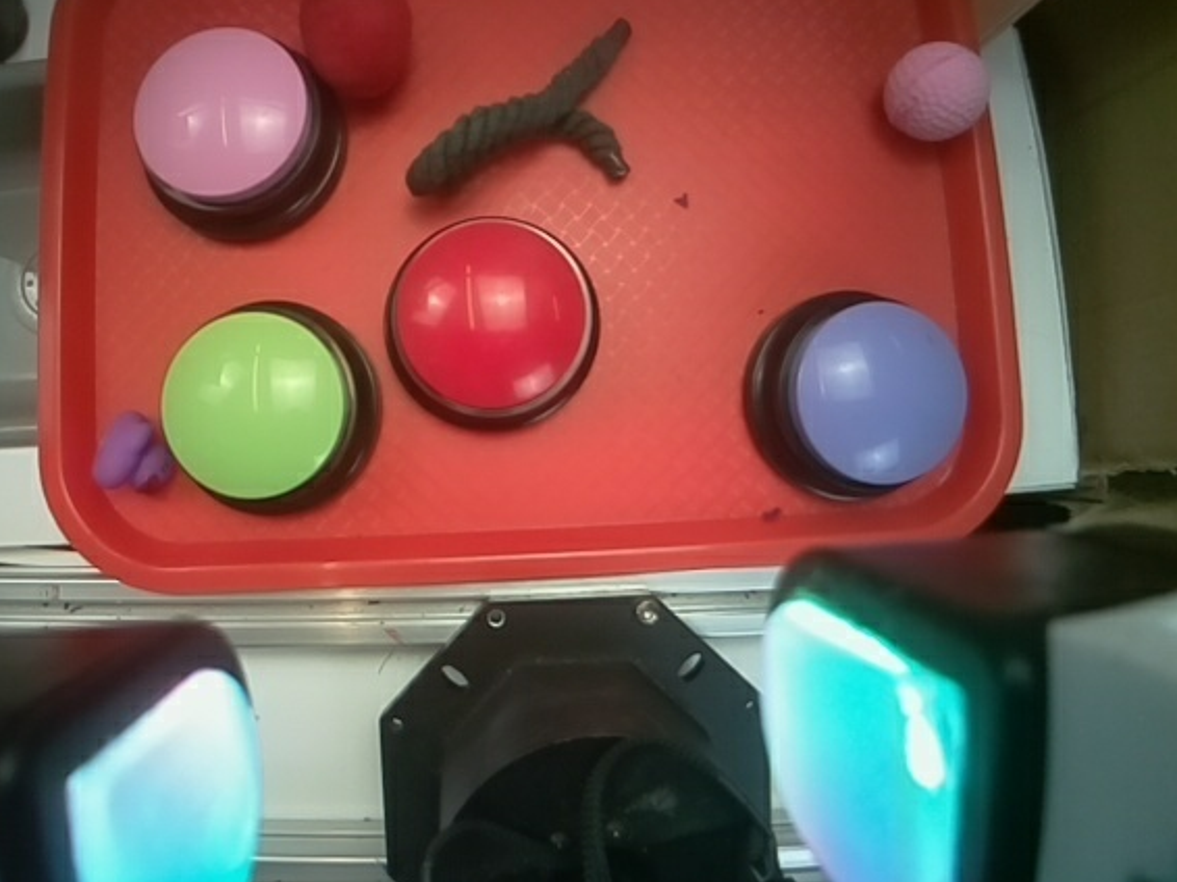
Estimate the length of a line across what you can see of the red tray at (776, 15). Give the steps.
Physical size ~ 41.4 cm
Opposite edges: (42, 249), (1005, 249)
Apparent size = 1005 - 42 = 963 px
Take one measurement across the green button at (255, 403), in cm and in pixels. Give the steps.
Physical size ~ 7.1 cm
Opposite edges: (187, 472), (320, 340)
Apparent size = sqrt((320 - 187)**2 + (472 - 340)**2) = 187 px
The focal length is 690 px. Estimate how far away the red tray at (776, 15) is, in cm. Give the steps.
Depth = focal length * physical size / apparent size = 690 * 41.4 / 963 = 29.7 cm
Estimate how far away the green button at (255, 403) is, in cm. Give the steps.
Depth = focal length * physical size / apparent size = 690 * 7.1 / 187 = 26.2 cm
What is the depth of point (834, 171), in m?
0.300
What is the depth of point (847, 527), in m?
0.283
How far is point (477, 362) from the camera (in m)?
0.264
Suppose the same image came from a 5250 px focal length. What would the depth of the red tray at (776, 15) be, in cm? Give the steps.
Depth = focal length * physical size / apparent size = 5250 * 41.4 / 963 = 225.7 cm
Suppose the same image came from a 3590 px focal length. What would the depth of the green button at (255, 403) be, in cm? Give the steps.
Depth = focal length * physical size / apparent size = 3590 * 7.1 / 187 = 136.3 cm
